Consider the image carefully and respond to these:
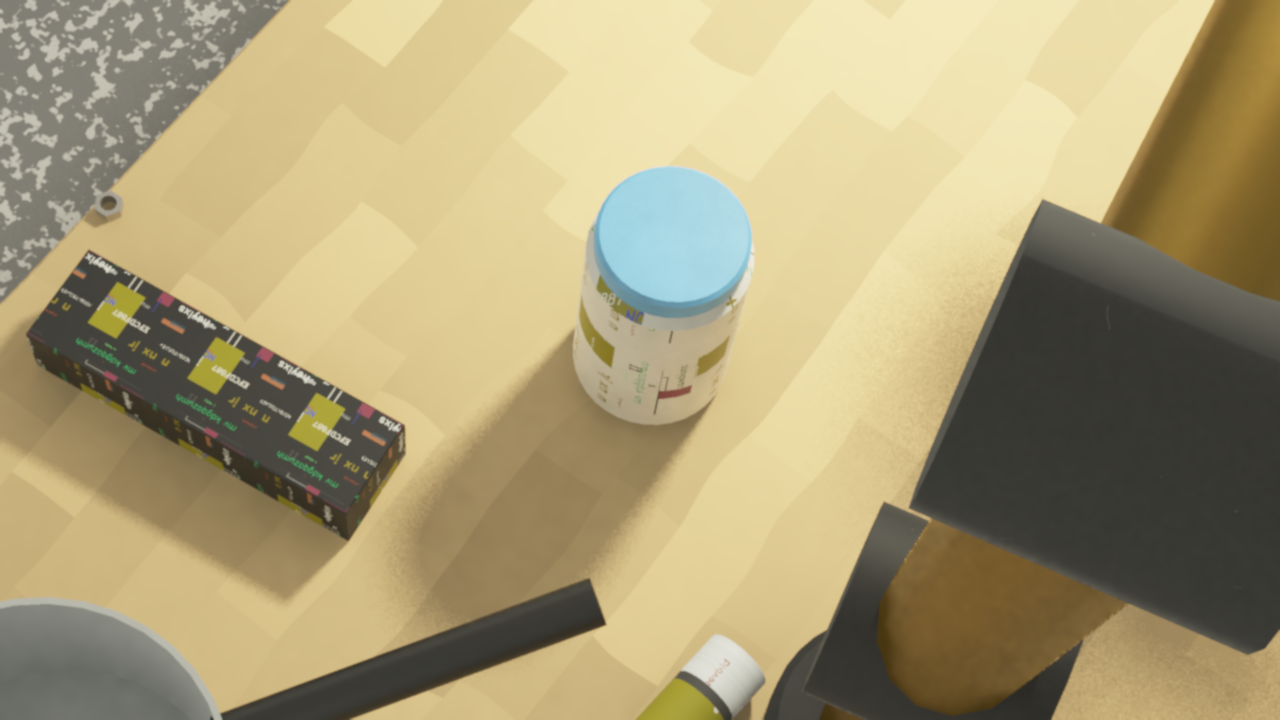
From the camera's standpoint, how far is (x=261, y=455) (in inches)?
45.21

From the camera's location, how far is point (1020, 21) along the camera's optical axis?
1.322 meters

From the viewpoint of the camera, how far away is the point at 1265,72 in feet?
2.113

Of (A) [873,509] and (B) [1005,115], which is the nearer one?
(A) [873,509]

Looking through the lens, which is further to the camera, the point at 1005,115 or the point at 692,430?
the point at 1005,115

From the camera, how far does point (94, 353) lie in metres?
1.163

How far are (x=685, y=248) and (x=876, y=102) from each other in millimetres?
239

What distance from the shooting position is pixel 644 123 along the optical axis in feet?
4.199

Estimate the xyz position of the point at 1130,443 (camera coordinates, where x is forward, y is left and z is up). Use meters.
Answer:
(0.578, -0.115, -0.020)

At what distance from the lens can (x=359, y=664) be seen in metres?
1.047

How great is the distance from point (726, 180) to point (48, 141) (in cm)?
92.9

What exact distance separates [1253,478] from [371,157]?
0.752 m

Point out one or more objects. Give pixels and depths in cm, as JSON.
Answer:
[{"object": "jar", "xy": [662, 294], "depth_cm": 108.8}, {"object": "nut", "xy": [106, 199], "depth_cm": 123.5}]

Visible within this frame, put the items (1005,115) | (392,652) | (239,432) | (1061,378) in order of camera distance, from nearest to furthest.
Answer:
(1061,378)
(392,652)
(239,432)
(1005,115)

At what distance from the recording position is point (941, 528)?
2.518ft

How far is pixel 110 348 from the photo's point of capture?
1.164 m

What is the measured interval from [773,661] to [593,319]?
186 mm

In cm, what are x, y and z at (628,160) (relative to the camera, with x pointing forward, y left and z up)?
(127.0, 0.6, 10.3)
